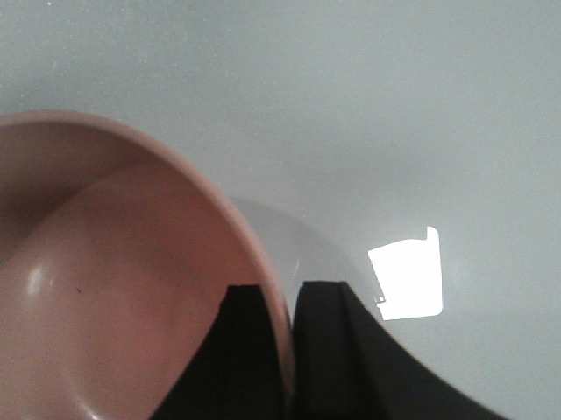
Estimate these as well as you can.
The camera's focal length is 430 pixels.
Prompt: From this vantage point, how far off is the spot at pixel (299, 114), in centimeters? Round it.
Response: That's 17 cm.

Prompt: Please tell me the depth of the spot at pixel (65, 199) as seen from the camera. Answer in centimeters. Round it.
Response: That's 15 cm.

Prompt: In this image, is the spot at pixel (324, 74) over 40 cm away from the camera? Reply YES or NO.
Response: NO.

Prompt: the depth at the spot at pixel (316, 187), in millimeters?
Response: 174 mm.

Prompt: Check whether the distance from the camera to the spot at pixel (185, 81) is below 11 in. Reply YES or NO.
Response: YES.

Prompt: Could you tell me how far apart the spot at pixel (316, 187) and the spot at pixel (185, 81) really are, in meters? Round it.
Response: The distance is about 0.07 m.

